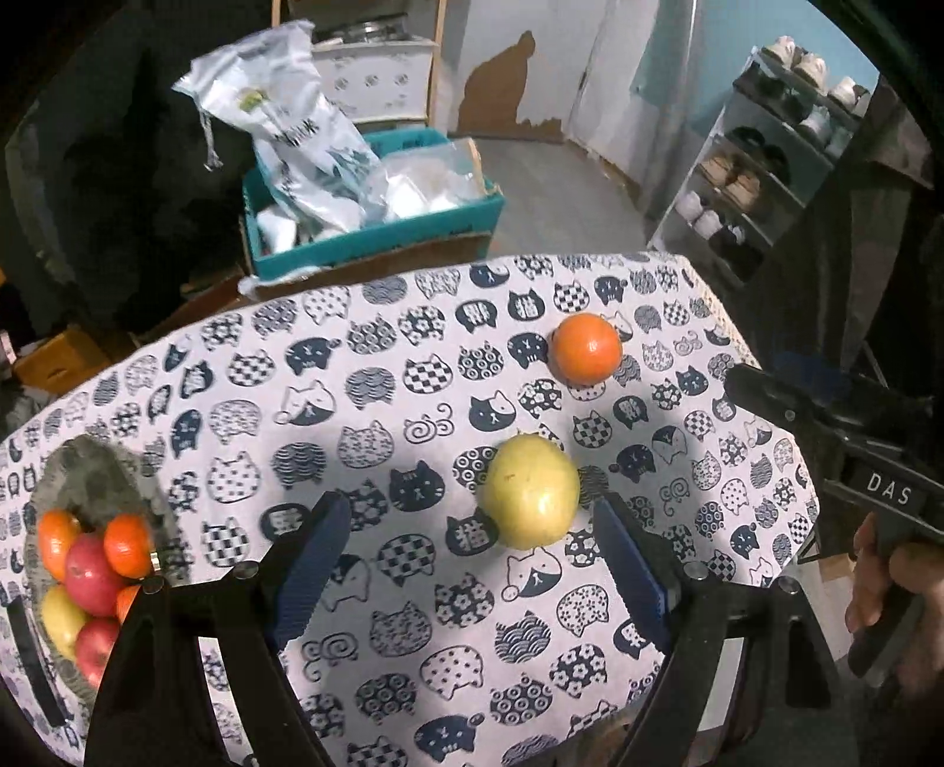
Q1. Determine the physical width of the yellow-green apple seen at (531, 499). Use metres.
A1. 0.065 m.

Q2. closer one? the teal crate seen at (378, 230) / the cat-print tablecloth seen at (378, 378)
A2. The cat-print tablecloth.

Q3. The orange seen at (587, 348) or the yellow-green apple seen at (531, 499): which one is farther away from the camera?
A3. The orange.

